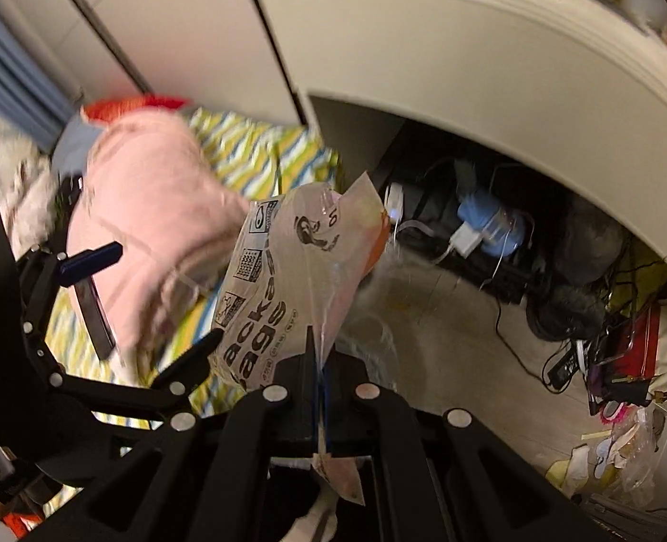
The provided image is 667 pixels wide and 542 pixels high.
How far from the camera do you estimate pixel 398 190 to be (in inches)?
29.72

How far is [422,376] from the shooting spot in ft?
2.451

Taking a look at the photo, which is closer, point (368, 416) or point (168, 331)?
point (368, 416)

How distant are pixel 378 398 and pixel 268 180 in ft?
1.561

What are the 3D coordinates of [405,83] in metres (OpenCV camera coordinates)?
(0.083, -0.205, 0.266)

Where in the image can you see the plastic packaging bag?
(282, 278)

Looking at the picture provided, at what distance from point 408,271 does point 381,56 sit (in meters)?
0.673

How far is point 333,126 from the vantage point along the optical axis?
504 mm

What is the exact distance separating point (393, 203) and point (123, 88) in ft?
3.231

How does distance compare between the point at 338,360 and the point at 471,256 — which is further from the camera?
the point at 471,256

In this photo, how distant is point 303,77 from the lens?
0.331 metres

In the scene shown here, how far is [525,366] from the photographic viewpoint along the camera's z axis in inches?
26.99

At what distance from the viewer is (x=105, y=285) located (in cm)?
32.5

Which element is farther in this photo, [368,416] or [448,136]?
[448,136]

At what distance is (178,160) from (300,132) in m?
0.238

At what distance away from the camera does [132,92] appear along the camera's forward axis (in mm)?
663

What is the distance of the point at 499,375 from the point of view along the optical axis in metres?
0.697

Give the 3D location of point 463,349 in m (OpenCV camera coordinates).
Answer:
(0.368, 0.221, 0.748)
